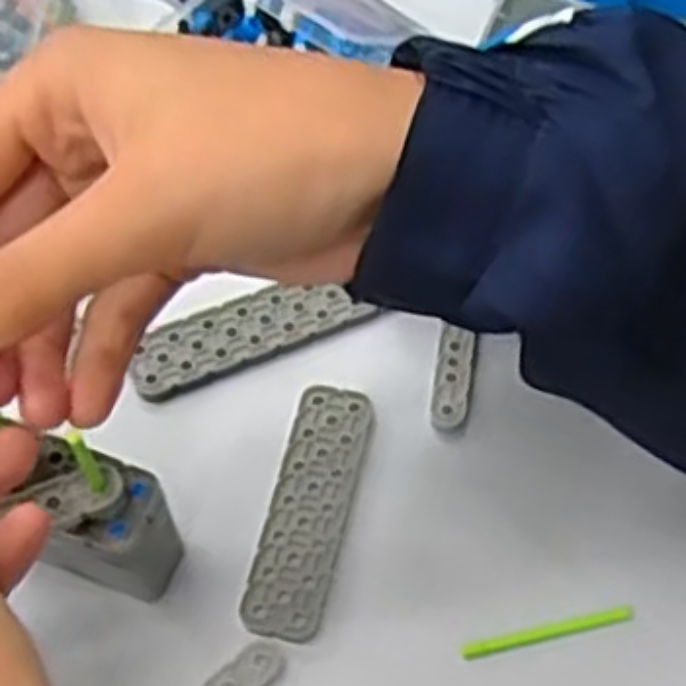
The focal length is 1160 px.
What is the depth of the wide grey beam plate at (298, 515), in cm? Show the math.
Opposite edges: (343, 389), (273, 640)
Actual span ~ 8.5 cm
Span in the image = sqrt((343 - 273)**2 + (640 - 389)**2) = 261 px
Depth = focal length * actual span / span in the image = 1160 * 8.5 / 261 = 37.8 cm
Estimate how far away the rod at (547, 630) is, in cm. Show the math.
Opposite edges: (460, 654), (634, 613)
Actual span ~ 5.6 cm
Span in the image = sqrt((634 - 460)**2 + (654 - 613)**2) = 179 px
Depth = focal length * actual span / span in the image = 1160 * 5.6 / 179 = 36.3 cm
